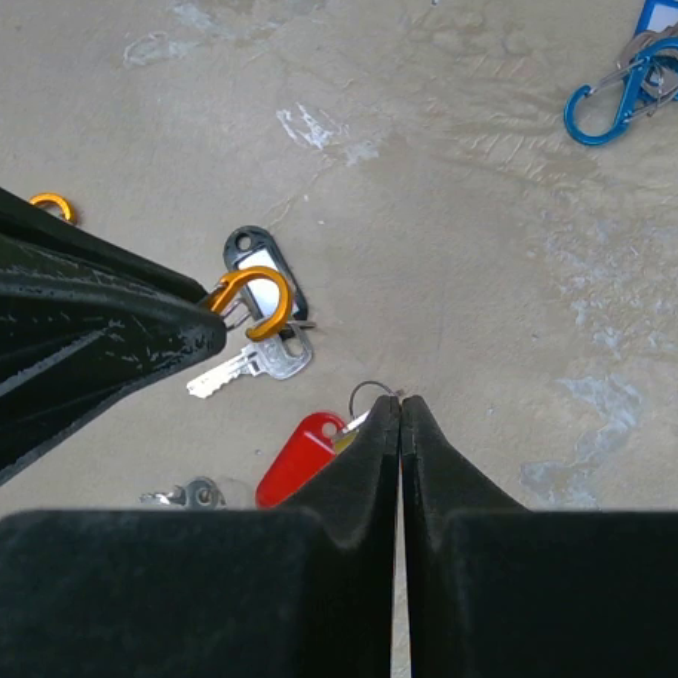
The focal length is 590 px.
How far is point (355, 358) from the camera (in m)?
0.228
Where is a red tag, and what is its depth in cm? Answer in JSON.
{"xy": [307, 453], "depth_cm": 22.6}
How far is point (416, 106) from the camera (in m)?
0.230
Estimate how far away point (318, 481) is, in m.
0.090
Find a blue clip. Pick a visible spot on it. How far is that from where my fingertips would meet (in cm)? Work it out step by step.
Where the fingertips would meet: pixel (400, 408), depth: about 15.0 cm
Blue clip: pixel (643, 64), depth: about 21.2 cm
Ahead = object depth - fingertip depth = 21.2 - 15.0 = 6.2 cm
Right of the fingertips: about 8.9 cm
Down from the fingertips: about -11.9 cm
Distance = sqrt(ahead^2 + right^2 + down^2) = sqrt(6.2^2 + 8.9^2 + (-11.9)^2) = 16.1 cm
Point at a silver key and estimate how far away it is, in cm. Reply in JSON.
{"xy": [267, 356], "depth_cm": 23.0}
